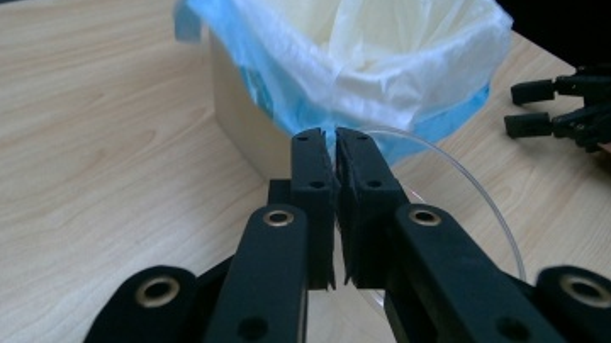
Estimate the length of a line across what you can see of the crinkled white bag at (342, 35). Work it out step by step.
Real size ≈ 20.4 cm
Opposite edges: (175, 30), (507, 41)
Apparent size = sqrt((507 - 175)^2 + (41 - 30)^2) = 332 px
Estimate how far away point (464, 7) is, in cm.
25.9
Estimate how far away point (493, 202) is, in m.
0.324
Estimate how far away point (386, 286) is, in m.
0.084
